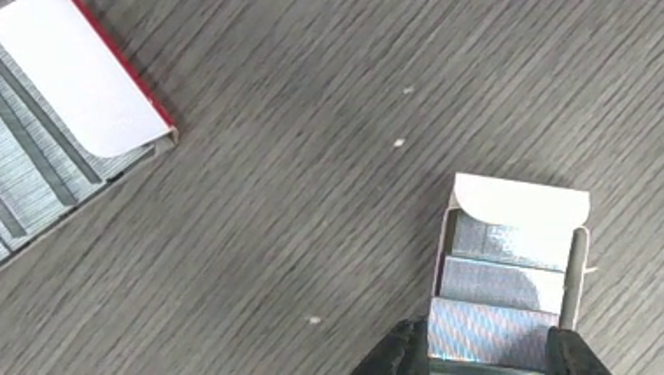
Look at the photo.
Operator: Find the distance between the small white tray at pixel (510, 288) and the camera. Reply in plain English.
Robot: About 15.6 centimeters.
Operator: Find the distance between the spot at (661, 127) and the camera. Reply in plain English.
Robot: About 16.5 centimeters.
Operator: Find the distance between the spot at (642, 165) and the camera. Reply in plain English.
Robot: About 16.6 centimeters.
Operator: Find the distance between the spot at (423, 300) and the camera. Reply in plain English.
Robot: About 17.2 centimeters.
Operator: Find the distance between the spot at (316, 347) and the camera. Reply in plain English.
Robot: About 17.5 centimeters.
